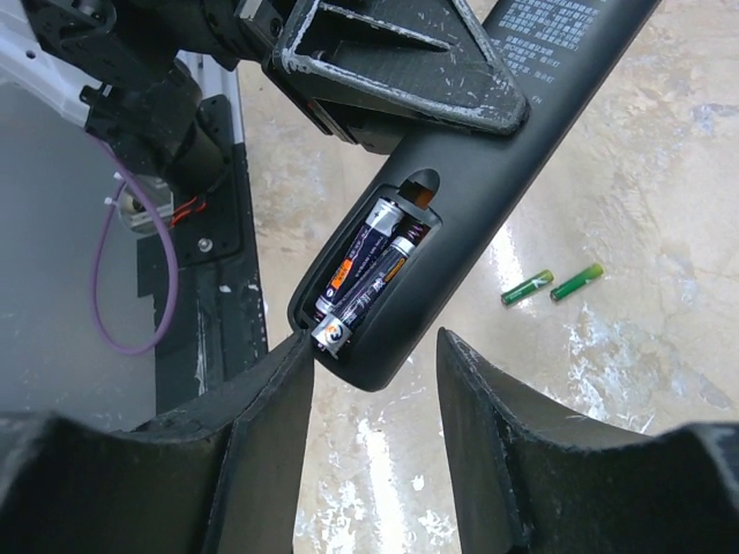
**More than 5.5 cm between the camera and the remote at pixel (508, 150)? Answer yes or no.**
yes

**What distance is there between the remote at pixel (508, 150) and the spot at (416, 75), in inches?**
About 1.6 in.

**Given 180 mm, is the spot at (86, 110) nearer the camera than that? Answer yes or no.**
no

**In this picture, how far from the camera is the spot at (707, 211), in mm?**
The spot at (707, 211) sits about 359 mm away.

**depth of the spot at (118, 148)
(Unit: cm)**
I'd say 36.3 cm.

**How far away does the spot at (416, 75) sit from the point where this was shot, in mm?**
It's about 146 mm away.

